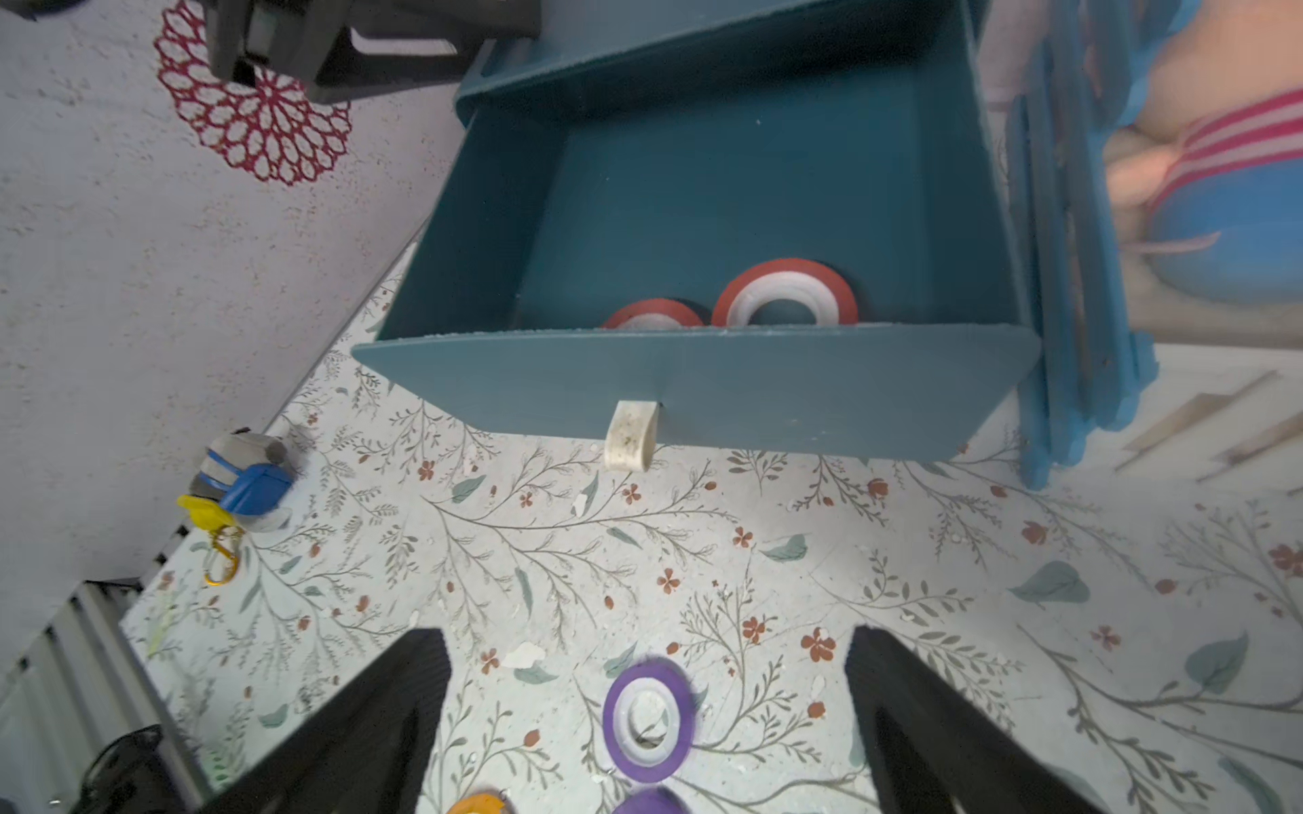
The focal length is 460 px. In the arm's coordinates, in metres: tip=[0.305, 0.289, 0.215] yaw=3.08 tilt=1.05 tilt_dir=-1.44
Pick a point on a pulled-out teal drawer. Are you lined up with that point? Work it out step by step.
Pulled-out teal drawer: pixel (705, 380)
Spot straight below the gripper: (759, 685)
Error right in the image: about 0.015 m, ignoring height (the point only appears left of the landing spot because of the viewpoint)
Error up in the image: about 0.060 m
Image right, in the arm's axes = (cos(yaw), sin(yaw)) = (cos(3.08), sin(3.08)) = (-0.998, 0.062)
Image up, in the arm's axes = (-sin(yaw), cos(yaw)) = (-0.062, -0.998)
Move = error right * image right + error up * image up = 0.015 * (-0.998, 0.062) + 0.060 * (-0.062, -0.998) = (-0.019, -0.059) m
New position = tip + move = (0.305, 0.289) + (-0.019, -0.059) = (0.286, 0.230) m
Distance to move = sqrt((-0.019)^2 + (-0.059)^2) = 0.062 m
Lined up (within 0.02 m)? 0.062 >= 0.02, so no
